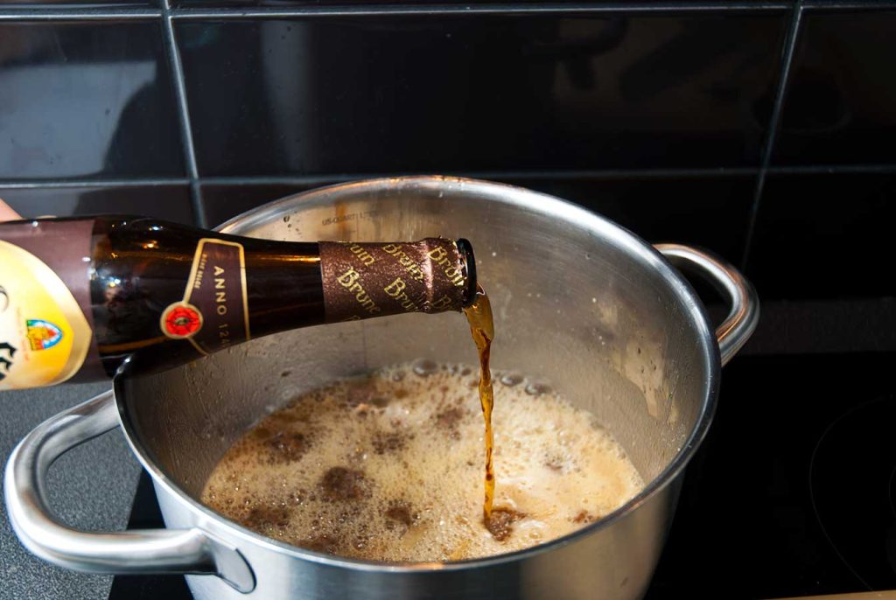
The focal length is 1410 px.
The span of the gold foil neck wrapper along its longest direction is 0.05 meters.
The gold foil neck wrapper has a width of 0.03 meters.
